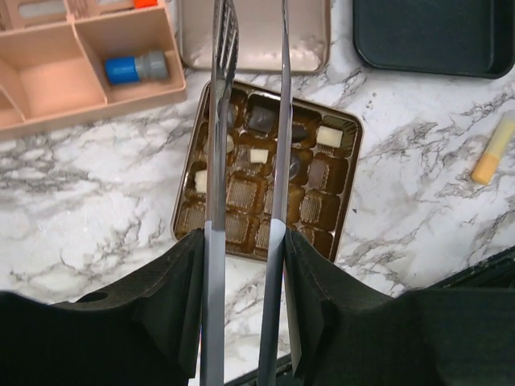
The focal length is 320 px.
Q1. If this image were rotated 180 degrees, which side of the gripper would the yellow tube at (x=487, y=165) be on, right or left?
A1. Left.

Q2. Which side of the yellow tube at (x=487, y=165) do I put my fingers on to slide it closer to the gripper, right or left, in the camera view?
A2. Right.

